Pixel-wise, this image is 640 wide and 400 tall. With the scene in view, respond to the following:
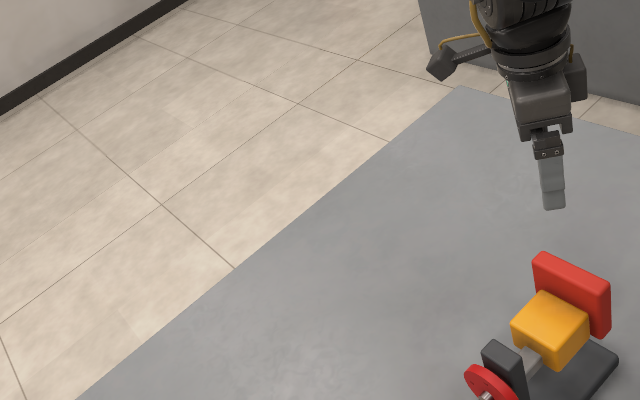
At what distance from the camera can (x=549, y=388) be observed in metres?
0.920

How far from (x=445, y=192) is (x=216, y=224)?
1834 mm

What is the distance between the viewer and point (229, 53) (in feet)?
14.645

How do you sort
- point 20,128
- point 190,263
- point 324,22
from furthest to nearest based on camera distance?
point 20,128 > point 324,22 > point 190,263

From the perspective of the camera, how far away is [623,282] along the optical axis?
1034 mm

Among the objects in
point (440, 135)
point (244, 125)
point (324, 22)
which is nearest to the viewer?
point (440, 135)

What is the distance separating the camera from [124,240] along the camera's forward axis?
3.144 metres

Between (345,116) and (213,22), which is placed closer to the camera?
(345,116)

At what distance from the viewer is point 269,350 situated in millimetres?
1176

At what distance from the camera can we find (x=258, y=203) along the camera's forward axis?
9.848 feet

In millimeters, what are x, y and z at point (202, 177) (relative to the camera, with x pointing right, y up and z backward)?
(-655, 125, -3344)

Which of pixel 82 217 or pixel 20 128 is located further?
pixel 20 128

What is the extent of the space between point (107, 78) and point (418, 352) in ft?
14.625

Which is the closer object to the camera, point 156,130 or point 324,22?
point 156,130

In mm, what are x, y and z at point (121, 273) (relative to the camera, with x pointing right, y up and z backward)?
(-975, -361, -2947)

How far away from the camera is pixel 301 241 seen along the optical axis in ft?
4.519

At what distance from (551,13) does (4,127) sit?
5.135 meters

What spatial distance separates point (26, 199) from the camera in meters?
3.825

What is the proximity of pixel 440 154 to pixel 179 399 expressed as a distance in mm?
801

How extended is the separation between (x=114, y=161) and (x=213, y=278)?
1.509 m

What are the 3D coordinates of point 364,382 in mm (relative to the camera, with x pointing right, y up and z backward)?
(78, -321, -1055)

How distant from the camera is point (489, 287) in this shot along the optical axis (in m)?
1.116

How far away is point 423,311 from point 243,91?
3.045 m
